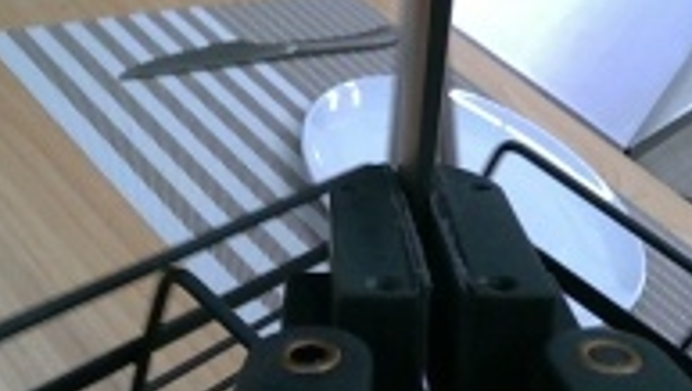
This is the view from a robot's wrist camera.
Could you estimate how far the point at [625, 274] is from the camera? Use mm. Approximately 419 millimeters.
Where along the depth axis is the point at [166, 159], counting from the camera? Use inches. Approximately 15.1 inches.
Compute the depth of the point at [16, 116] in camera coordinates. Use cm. Approximately 37.1 centimeters.
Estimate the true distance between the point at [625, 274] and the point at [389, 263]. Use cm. Approximately 36.8 centimeters.
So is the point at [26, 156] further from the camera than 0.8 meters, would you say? No.
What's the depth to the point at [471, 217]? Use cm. Approximately 9.2 centimeters.
